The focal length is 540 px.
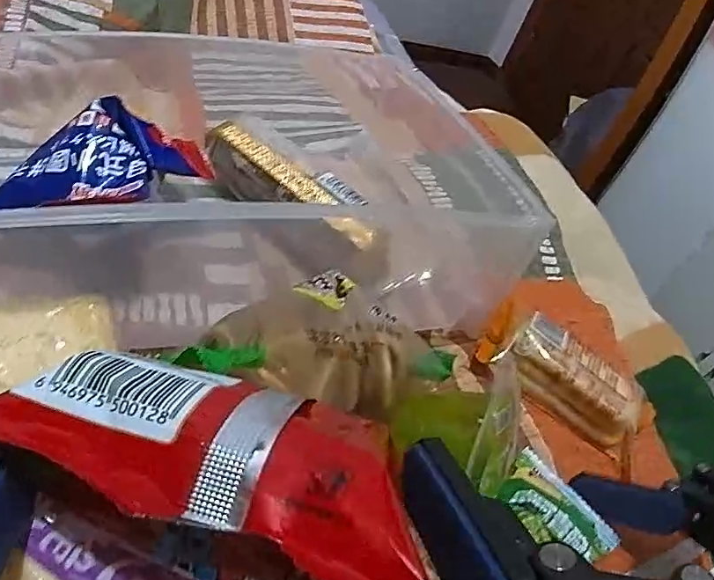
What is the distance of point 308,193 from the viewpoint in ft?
0.807

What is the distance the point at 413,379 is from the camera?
0.183 meters

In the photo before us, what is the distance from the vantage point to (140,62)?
253mm

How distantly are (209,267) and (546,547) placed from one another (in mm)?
135

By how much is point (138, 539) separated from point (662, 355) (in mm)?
345

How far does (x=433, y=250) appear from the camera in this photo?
213mm

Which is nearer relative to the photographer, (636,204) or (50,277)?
(50,277)

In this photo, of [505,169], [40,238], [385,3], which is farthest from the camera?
[385,3]

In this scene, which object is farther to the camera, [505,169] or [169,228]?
[505,169]

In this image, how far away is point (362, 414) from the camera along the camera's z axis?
18.3 cm

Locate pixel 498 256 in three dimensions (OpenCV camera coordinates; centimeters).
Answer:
(6.3, -1.5, 23.3)

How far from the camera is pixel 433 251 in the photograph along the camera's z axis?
0.700 ft

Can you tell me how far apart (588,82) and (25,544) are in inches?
88.83

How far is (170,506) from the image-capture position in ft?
0.251

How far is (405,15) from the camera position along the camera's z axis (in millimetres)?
1942

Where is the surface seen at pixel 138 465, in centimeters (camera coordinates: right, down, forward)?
(-3.5, 2.9, 8.0)

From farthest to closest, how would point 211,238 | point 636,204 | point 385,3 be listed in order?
1. point 385,3
2. point 636,204
3. point 211,238

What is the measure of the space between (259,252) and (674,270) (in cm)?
132.4

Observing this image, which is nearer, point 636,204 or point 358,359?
point 358,359

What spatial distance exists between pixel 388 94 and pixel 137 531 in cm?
28.4

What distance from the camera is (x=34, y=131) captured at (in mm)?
268

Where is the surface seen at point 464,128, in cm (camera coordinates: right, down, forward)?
(5.7, -8.1, 26.4)

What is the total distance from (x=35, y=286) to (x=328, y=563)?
0.437ft
